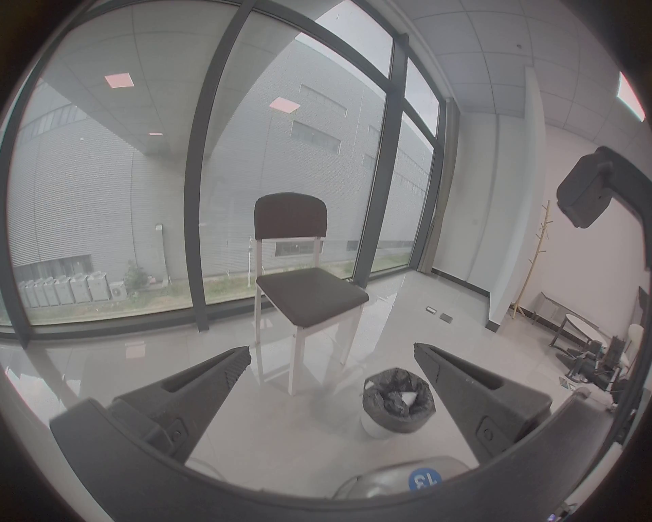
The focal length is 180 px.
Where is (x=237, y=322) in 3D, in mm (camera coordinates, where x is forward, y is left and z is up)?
(1020, 561, -385)

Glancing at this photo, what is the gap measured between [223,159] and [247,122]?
255mm

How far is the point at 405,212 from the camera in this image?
218.4cm

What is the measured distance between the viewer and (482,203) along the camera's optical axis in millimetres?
2078

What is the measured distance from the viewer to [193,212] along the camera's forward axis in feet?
2.185

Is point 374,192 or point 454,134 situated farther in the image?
point 454,134

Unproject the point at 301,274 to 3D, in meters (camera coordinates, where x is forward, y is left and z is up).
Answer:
(0.833, 0.118, -0.059)

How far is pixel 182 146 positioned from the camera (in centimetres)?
62.5

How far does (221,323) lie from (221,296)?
0.183 metres

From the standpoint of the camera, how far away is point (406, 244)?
251.5 centimetres

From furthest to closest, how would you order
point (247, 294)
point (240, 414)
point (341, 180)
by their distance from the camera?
point (341, 180) > point (247, 294) > point (240, 414)

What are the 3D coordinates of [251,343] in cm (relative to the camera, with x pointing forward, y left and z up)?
(88.7, 41.4, -45.9)

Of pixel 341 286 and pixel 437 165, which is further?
pixel 437 165

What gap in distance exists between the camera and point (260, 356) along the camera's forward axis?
0.820 meters

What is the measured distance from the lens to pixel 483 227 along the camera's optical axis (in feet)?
6.972

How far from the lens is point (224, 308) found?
101.4 centimetres

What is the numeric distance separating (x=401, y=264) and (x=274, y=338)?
2285mm

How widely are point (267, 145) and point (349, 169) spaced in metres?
0.718

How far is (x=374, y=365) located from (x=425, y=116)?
3.025 meters

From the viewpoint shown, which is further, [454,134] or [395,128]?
[454,134]

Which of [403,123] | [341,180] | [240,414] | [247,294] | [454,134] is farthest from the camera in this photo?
[454,134]

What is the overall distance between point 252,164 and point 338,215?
31.74 inches

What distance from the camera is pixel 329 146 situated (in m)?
1.175
